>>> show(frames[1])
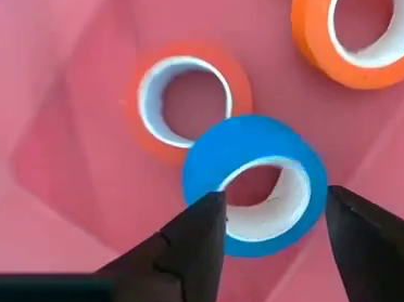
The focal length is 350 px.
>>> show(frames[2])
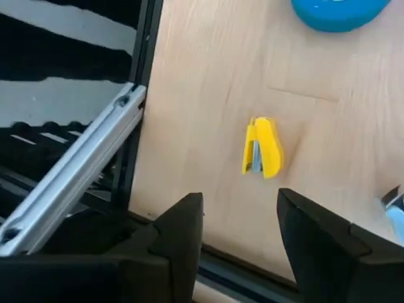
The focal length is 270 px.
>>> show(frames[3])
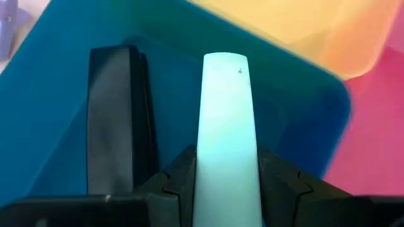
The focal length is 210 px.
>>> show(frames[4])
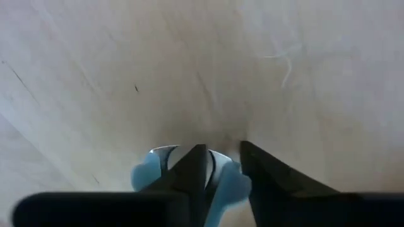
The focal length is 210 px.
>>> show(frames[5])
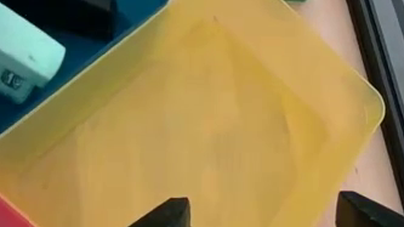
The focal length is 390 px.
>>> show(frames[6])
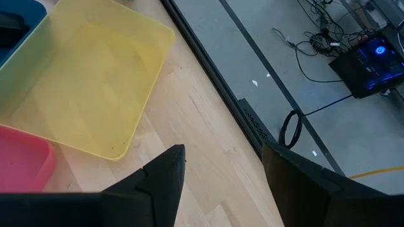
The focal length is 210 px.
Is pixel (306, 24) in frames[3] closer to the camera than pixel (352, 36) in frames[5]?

Yes.

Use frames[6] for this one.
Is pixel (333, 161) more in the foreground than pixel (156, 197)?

No.

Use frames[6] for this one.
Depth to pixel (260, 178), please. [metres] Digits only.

0.409

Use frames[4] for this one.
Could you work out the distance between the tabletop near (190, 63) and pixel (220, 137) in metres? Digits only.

0.043

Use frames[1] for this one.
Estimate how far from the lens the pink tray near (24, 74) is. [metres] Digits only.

0.210

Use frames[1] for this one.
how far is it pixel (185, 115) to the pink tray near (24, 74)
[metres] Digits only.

0.097

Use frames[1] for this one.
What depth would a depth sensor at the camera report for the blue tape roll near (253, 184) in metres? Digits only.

0.186

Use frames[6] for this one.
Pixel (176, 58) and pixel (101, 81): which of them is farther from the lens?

pixel (176, 58)

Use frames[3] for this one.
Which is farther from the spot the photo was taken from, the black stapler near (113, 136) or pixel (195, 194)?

black stapler near (113, 136)

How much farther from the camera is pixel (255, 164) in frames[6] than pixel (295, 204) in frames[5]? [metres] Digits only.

0.096

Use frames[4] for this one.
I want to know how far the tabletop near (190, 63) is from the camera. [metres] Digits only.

0.092

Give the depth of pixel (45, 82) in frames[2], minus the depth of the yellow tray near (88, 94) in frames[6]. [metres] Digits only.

-0.073

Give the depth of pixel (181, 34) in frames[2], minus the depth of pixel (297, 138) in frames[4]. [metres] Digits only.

0.095

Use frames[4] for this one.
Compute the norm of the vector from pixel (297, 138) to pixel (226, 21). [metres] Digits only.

0.072

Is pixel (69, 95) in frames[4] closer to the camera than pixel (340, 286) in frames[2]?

No.

